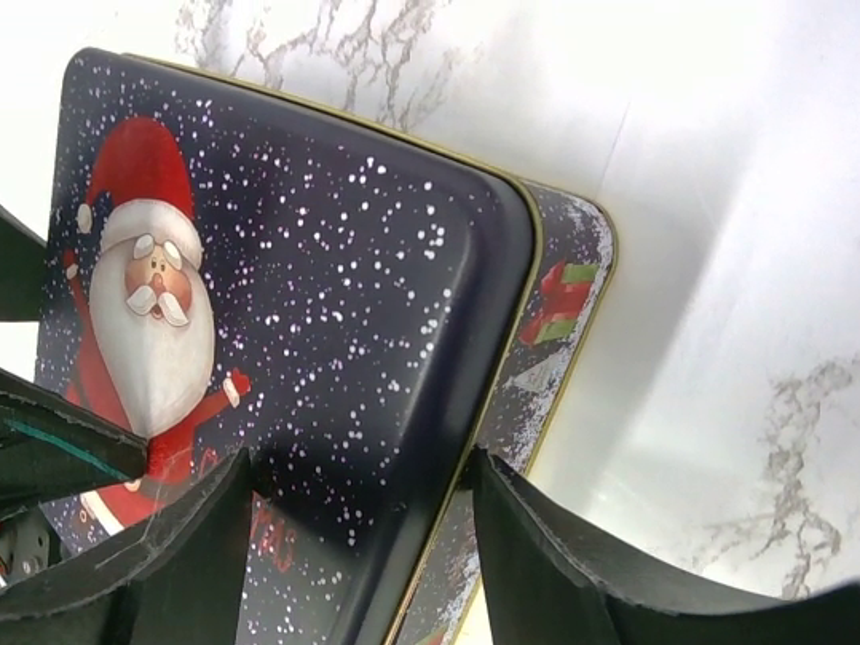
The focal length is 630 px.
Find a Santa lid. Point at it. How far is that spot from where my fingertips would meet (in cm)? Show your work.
Where the fingertips would meet: pixel (362, 471), depth ≈ 14.9 cm
Santa lid: pixel (141, 166), depth ≈ 17.1 cm
Forward = object depth - fingertip depth = 17.1 - 14.9 = 2.2 cm
Right of the fingertips ≈ -6.1 cm
Down from the fingertips ≈ -8.1 cm
Straight-line distance = √(forward² + right² + down²) = √(2.2² + (-6.1)² + (-8.1)²) = 10.4 cm
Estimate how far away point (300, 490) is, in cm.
14.2
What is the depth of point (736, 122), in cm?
13.3
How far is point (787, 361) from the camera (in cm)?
13.2
